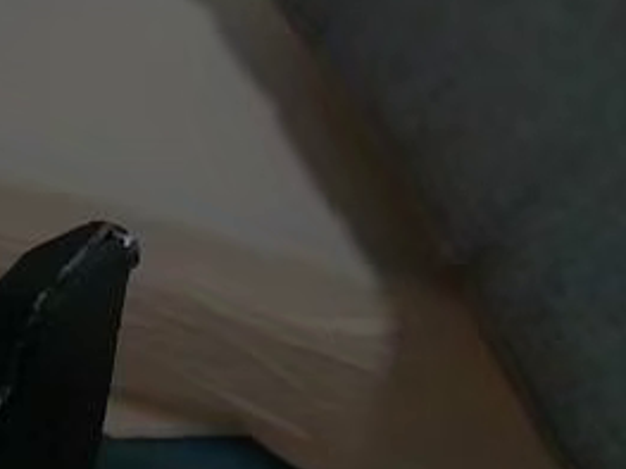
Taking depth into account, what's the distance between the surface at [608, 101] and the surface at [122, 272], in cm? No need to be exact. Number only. 23
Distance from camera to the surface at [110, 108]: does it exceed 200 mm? Yes.
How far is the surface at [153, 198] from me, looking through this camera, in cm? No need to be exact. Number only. 39
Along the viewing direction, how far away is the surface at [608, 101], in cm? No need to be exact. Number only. 30
